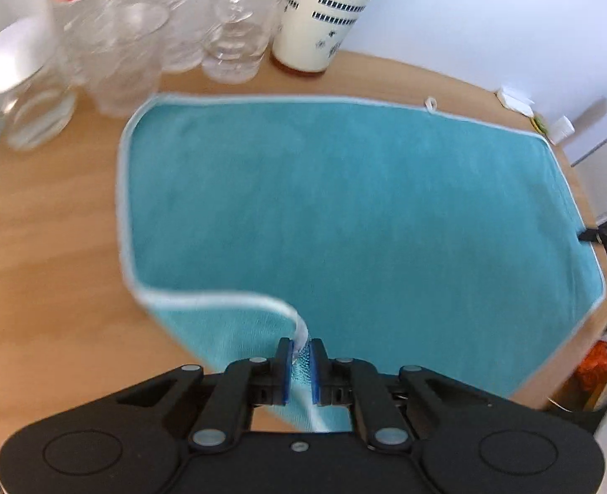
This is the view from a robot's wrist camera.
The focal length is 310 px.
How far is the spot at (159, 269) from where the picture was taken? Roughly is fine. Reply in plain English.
From the look of it, the spot at (159, 269) is 169 millimetres from the camera.
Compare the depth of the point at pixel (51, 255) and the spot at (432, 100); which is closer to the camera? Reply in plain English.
The nearer to the camera, of the point at pixel (51, 255) and the spot at (432, 100), is the point at pixel (51, 255).
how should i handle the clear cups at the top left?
grip them gently and move slowly, since they sit close together and could get knocked over.
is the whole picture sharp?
no, it's a bit soft and blurry in places
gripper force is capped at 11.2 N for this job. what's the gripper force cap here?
the gripper force is capped at 11.2 N.
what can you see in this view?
there's a teal cloth with a white border on a wooden surface, some clear cups or glasses, a patterned white container and a black gripper.
